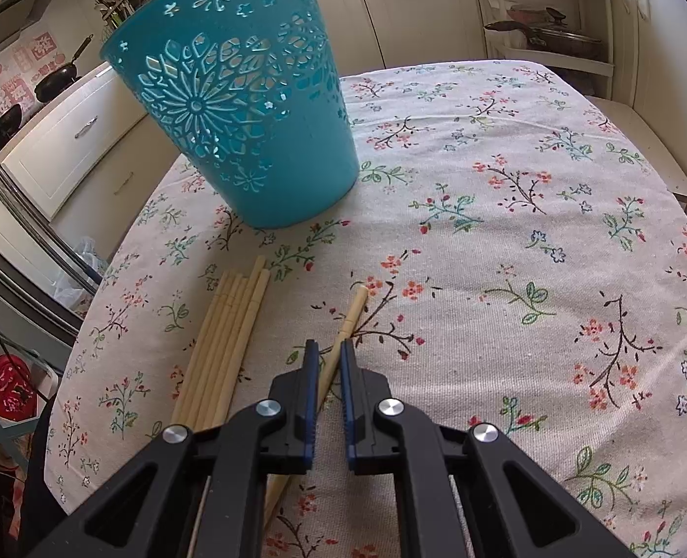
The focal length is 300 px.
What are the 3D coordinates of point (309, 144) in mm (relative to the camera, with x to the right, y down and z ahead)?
(-18, -74, 153)

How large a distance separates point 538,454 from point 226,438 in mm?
104

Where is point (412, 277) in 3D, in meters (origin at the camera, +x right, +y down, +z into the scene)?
(0.033, -0.001, 0.143)

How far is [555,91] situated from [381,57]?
856 millimetres

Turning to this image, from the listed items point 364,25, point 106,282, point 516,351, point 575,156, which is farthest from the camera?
point 364,25

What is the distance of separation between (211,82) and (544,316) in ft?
0.586

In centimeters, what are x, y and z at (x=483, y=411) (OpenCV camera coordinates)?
(5.3, 4.9, 9.6)

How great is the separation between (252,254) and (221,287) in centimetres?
3.0

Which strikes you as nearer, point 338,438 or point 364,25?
point 338,438

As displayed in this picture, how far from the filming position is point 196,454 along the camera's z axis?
6.1 cm

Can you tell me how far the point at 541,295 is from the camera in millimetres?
115

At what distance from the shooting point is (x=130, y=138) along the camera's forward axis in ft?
3.312

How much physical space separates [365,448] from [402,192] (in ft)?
0.496

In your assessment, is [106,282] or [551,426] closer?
[551,426]

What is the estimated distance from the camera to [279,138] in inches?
5.52

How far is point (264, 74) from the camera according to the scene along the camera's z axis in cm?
11.1

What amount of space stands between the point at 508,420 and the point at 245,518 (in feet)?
0.310

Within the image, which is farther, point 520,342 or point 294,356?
point 294,356

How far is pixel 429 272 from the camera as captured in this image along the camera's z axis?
5.58 inches

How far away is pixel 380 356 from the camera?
0.124m

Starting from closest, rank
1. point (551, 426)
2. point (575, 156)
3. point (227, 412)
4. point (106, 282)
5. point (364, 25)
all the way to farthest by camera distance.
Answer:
point (551, 426) → point (227, 412) → point (575, 156) → point (106, 282) → point (364, 25)

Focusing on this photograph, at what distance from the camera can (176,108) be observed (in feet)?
0.370

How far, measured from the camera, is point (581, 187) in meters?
0.139
